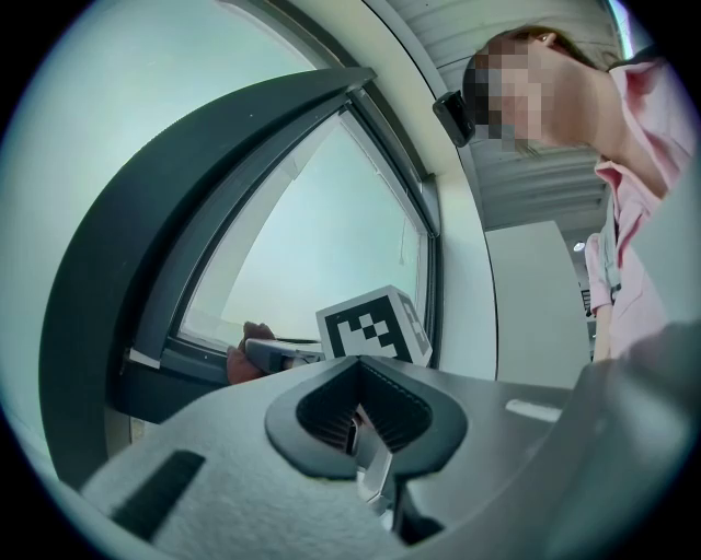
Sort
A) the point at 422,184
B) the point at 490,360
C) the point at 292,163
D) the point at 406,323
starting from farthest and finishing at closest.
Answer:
1. the point at 422,184
2. the point at 490,360
3. the point at 292,163
4. the point at 406,323

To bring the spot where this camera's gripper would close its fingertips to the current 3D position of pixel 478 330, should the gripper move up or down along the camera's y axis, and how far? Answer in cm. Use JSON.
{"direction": "down", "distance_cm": 18.8}

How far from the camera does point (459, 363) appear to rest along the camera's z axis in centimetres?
61.2

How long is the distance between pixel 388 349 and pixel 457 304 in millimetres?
799

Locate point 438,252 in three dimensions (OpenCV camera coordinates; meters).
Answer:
(0.477, -0.141, 0.872)

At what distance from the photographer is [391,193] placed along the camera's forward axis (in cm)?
71.0

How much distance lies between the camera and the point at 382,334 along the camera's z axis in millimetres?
109

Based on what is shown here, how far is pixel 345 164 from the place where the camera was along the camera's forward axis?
476 mm

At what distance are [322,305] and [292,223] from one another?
187 mm

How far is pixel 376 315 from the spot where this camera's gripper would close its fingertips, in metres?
0.03

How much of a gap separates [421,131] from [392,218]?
930 mm

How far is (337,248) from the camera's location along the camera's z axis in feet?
1.36

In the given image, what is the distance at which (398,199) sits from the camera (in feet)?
2.40

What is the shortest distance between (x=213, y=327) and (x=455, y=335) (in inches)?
33.75

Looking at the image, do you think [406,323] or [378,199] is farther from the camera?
[378,199]

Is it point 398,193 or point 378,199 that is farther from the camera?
point 398,193

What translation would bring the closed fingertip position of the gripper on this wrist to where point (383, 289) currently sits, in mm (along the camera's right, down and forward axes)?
(14, -44, 12)

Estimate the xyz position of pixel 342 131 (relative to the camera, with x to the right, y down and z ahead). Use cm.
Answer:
(-4.2, -52.2, 48.2)

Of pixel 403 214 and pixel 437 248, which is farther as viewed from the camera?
pixel 437 248

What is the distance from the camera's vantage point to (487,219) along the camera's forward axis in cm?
160.3

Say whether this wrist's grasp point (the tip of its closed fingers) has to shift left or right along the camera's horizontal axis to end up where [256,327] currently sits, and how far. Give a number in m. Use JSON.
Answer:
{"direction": "left", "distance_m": 0.130}

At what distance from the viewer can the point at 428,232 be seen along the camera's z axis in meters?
0.88

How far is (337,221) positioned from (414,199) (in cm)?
49.1

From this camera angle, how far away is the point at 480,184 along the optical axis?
4.228 feet

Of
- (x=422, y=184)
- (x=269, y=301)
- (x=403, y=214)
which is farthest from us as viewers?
(x=422, y=184)

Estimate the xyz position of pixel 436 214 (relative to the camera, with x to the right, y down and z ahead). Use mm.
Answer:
(550, -415, 1003)

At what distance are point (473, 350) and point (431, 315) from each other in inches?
9.85
